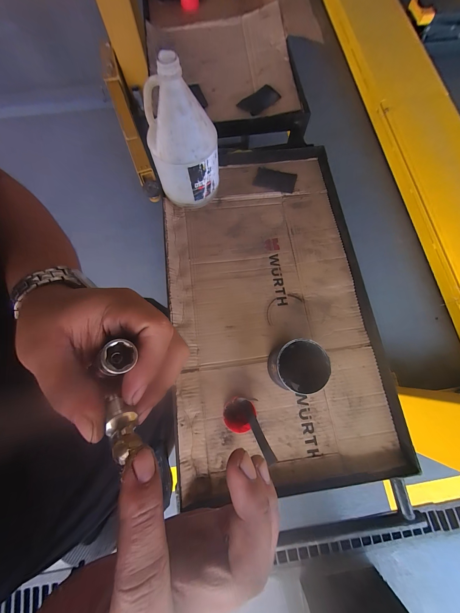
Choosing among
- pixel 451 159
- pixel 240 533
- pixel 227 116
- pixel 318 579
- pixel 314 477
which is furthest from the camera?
pixel 451 159

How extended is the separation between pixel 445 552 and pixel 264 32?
215.3 centimetres

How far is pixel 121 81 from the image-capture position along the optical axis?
1.634 m

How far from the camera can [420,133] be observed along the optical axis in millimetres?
1365

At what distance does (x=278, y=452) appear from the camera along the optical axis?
0.466 metres

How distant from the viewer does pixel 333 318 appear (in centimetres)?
54.9

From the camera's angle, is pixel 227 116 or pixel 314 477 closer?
pixel 314 477

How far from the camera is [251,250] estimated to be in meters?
0.593

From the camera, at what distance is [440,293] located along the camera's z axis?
1299 mm

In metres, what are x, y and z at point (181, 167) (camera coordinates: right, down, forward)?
(-0.100, -0.287, 0.480)

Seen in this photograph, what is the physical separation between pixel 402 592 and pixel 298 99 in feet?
6.428

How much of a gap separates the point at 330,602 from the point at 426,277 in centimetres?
161.7

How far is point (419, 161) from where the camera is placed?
55.11 inches

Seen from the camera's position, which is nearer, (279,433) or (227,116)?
(279,433)

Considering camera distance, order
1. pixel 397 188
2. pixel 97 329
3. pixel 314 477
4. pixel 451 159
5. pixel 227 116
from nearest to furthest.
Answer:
pixel 97 329, pixel 314 477, pixel 227 116, pixel 451 159, pixel 397 188

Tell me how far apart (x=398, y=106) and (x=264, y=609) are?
8.832ft

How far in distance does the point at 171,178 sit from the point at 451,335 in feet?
5.300

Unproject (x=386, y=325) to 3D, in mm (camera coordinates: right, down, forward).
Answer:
(1036, 129, 1528)

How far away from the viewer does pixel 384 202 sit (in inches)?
57.95

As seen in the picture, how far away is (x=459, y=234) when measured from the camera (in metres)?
1.264

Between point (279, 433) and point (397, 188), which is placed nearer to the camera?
point (279, 433)

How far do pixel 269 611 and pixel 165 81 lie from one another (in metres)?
1.798

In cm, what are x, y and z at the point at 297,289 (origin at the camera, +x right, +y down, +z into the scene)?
(16.7, -4.1, 56.8)
